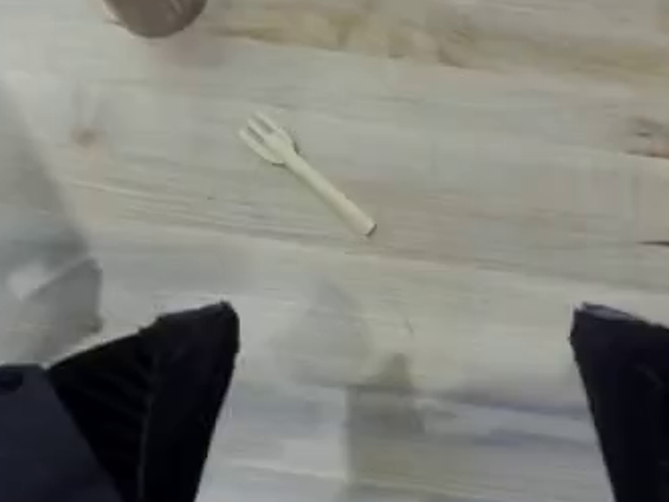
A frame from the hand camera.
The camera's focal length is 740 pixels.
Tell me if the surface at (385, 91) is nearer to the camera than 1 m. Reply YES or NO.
YES

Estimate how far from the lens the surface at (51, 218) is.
50.9 cm

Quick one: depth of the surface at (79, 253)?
50.3 cm

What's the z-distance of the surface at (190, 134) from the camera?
51.2 cm

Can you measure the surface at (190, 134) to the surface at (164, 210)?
5.5 cm

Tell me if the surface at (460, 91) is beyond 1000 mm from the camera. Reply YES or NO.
NO

